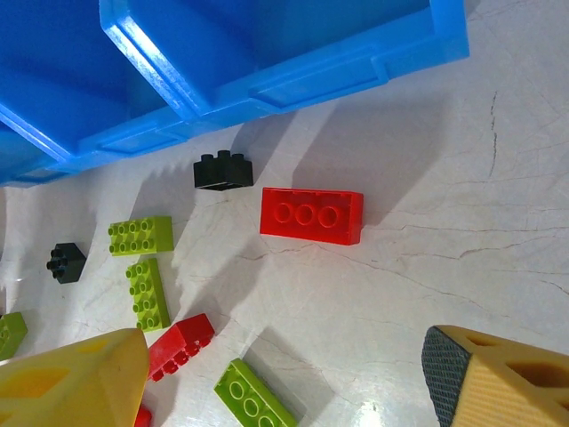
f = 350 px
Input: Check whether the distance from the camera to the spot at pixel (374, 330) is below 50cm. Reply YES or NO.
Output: YES
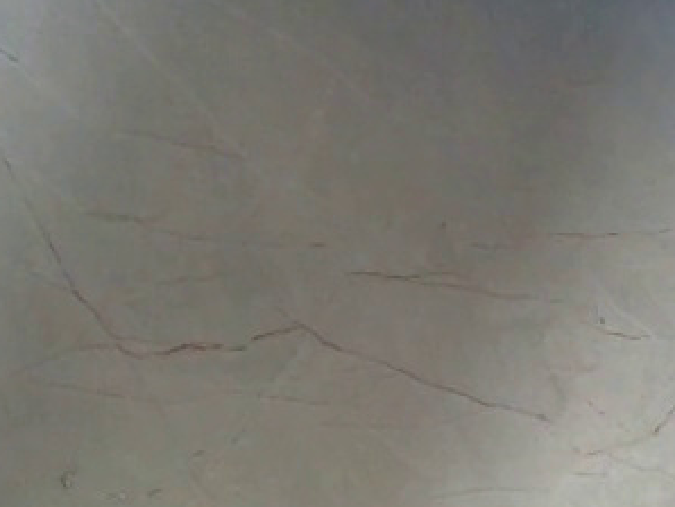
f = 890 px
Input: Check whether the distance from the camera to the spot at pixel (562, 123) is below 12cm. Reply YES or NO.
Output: NO
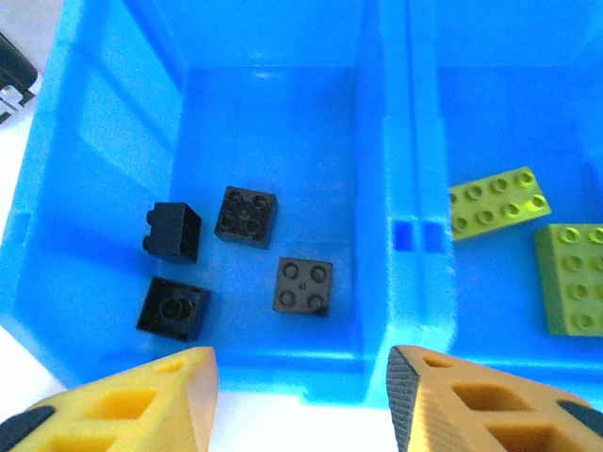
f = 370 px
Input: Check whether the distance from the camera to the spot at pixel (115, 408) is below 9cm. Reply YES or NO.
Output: YES
